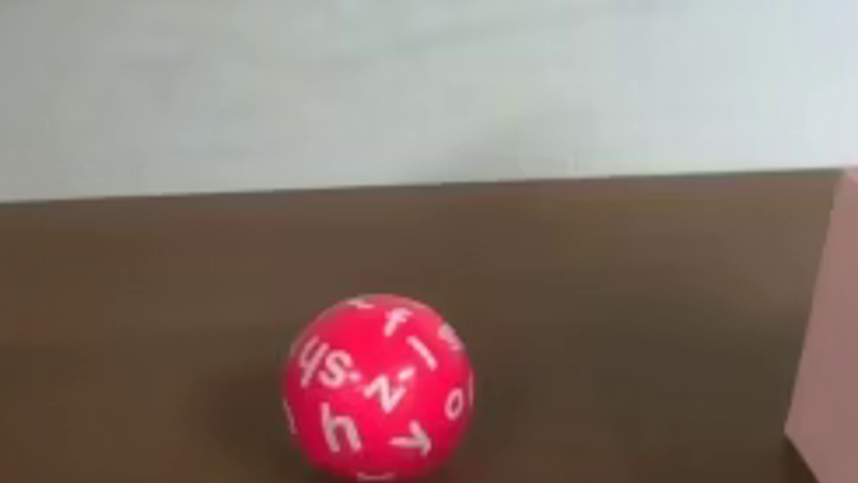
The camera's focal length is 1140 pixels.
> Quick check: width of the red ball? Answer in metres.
0.062
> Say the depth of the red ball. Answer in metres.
0.370
